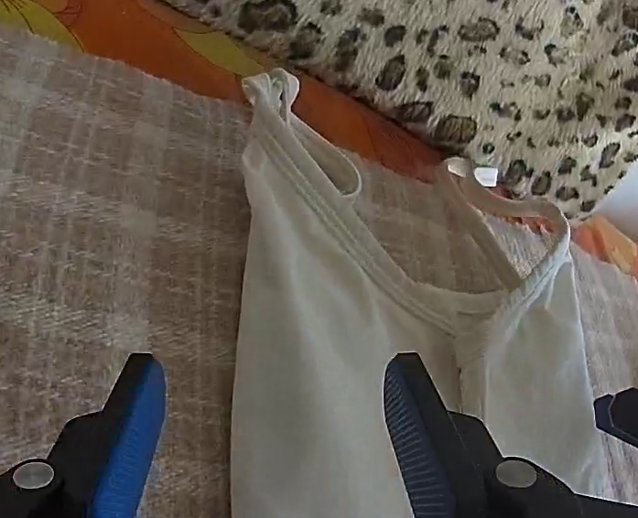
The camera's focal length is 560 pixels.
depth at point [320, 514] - 14.9 centimetres
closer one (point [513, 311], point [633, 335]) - Point [513, 311]
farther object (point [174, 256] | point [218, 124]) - Point [218, 124]
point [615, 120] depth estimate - 34.0 centimetres
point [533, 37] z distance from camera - 29.5 centimetres
